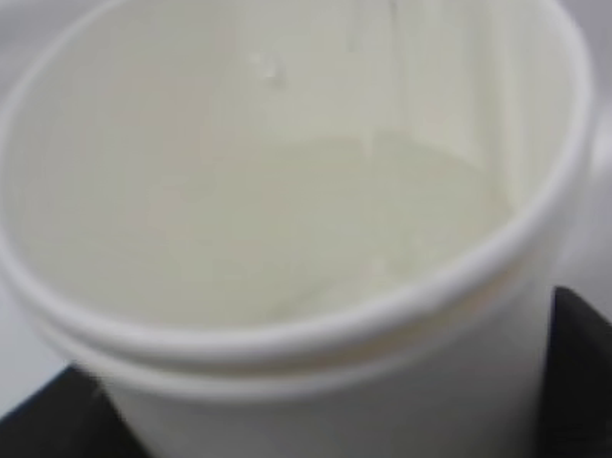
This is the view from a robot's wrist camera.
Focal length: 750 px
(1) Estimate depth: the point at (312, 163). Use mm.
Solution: Approx. 137 mm.
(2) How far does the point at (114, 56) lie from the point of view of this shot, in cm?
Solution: Approx. 11 cm.
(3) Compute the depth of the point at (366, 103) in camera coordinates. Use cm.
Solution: Approx. 13 cm.
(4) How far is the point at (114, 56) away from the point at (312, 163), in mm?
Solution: Approx. 40 mm.
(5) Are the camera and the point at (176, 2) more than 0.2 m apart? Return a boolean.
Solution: False
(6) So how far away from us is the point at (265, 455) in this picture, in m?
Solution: Approx. 0.08 m.
